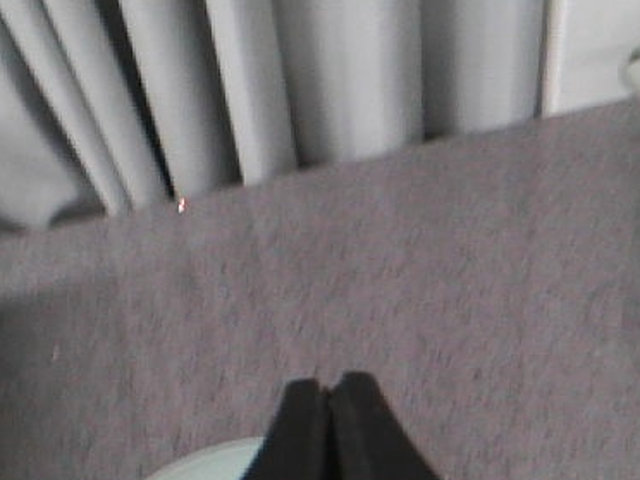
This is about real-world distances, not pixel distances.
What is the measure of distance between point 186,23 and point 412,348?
281 millimetres

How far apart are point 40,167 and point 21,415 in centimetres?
21.1

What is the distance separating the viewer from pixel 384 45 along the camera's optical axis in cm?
64.2

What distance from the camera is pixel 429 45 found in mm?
682

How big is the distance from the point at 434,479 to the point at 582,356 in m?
0.468

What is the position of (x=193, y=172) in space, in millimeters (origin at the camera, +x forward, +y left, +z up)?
(683, 103, 55)

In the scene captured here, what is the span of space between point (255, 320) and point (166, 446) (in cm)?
10.7

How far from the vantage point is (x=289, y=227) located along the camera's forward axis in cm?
64.7

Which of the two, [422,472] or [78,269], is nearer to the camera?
[422,472]

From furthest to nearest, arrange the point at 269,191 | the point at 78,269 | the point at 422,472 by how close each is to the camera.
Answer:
1. the point at 269,191
2. the point at 78,269
3. the point at 422,472

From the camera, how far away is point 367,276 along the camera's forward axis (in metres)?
0.599

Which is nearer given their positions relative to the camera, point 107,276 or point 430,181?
point 107,276

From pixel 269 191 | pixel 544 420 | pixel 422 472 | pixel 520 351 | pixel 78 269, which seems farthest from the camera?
pixel 269 191

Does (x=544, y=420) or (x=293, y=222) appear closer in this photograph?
(x=544, y=420)

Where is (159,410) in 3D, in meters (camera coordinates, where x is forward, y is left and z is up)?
(0.530, 0.100, -0.106)

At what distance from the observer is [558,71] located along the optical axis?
0.692 metres

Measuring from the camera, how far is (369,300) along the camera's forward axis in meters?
0.582

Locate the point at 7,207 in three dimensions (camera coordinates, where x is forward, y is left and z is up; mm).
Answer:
(688, 252, 27)

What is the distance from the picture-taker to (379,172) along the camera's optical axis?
68.9 cm

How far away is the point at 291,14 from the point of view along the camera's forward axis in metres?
0.637

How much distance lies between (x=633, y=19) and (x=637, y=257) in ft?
0.693

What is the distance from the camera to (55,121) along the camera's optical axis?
0.649 m

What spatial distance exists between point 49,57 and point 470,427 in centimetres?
37.7
